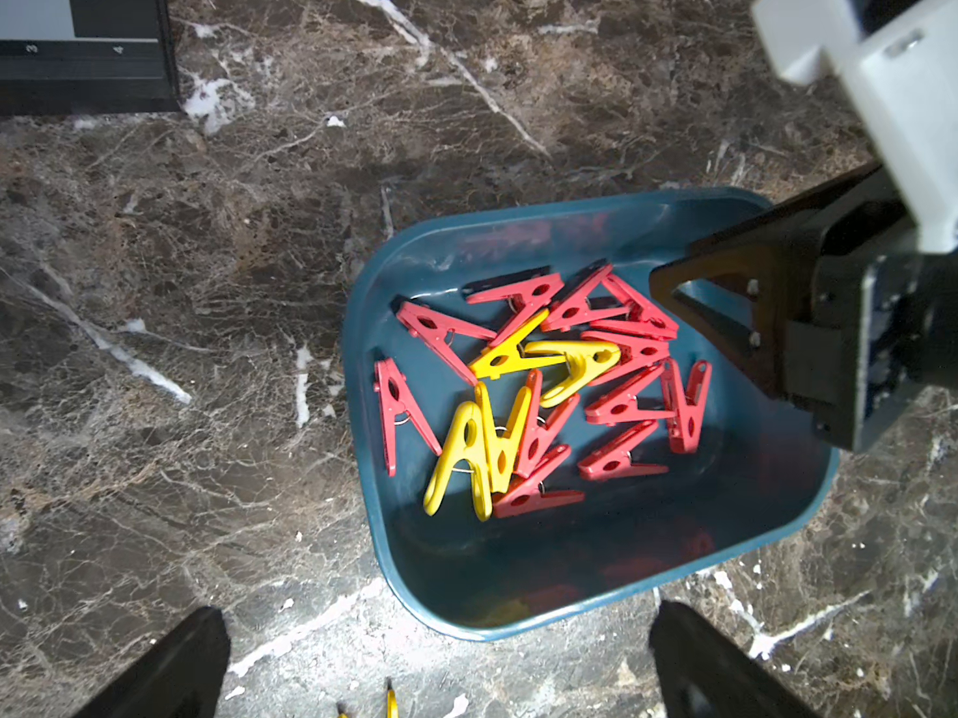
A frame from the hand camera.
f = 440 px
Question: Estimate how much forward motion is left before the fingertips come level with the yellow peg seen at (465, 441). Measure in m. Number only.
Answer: 0.14

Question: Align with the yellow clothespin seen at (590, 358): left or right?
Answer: right

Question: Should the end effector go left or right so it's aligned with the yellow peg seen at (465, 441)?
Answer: right

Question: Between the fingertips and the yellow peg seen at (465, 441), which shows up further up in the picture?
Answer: the yellow peg seen at (465, 441)

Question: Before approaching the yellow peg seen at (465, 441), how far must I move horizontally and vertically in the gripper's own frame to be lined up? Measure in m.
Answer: 0.02 to the right, 0.05 down

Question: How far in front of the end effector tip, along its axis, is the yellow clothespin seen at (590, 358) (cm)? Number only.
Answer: 17

